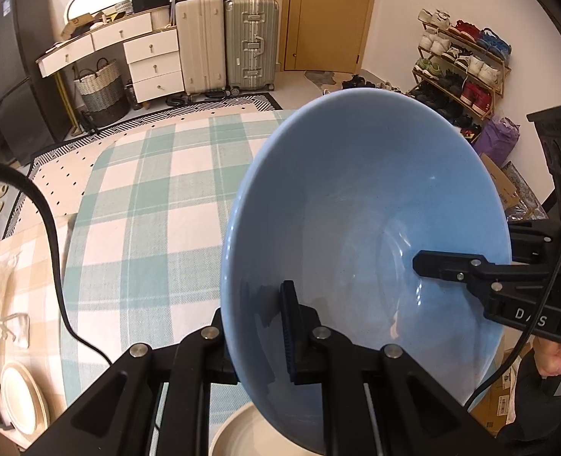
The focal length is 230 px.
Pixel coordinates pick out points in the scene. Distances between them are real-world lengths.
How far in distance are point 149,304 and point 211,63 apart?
1455 mm

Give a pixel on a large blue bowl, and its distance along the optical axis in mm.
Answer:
(364, 223), 151 mm

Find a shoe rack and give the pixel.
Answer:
(463,63)

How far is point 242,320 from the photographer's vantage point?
0.077 metres

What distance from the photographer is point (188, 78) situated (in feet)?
3.855

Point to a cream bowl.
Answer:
(257, 452)

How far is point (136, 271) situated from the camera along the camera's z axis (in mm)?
273

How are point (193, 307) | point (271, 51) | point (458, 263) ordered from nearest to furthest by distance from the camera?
point (458, 263)
point (193, 307)
point (271, 51)

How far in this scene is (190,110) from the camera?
48.23 inches

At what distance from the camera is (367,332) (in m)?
0.146

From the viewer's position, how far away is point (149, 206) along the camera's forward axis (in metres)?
0.335

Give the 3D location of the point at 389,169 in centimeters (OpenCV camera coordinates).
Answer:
(7.2, -3.8, 13.8)

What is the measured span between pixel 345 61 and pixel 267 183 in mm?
2490

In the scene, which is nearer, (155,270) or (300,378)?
(300,378)

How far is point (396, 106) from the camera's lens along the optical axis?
10.6cm

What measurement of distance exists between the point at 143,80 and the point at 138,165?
1197 millimetres

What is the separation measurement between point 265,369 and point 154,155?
1.478 ft

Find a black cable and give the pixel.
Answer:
(56, 254)

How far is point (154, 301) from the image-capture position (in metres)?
0.256

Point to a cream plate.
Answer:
[21, 399]

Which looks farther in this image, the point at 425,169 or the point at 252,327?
the point at 425,169

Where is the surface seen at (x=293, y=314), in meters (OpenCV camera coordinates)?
(0.005, 0.034, 0.087)
